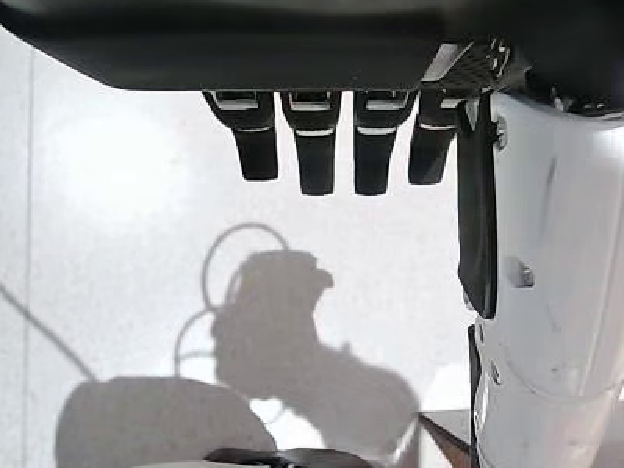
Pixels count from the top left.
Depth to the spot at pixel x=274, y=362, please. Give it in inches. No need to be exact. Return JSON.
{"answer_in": 21}
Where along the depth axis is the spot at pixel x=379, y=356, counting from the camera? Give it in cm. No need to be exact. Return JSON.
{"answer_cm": 55}
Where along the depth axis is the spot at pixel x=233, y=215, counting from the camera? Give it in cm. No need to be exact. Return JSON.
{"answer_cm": 59}
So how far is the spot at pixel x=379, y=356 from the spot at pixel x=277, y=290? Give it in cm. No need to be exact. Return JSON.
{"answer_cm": 13}
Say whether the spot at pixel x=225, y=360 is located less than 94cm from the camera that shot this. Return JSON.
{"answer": true}
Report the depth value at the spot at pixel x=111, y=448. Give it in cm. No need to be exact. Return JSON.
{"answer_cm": 51}
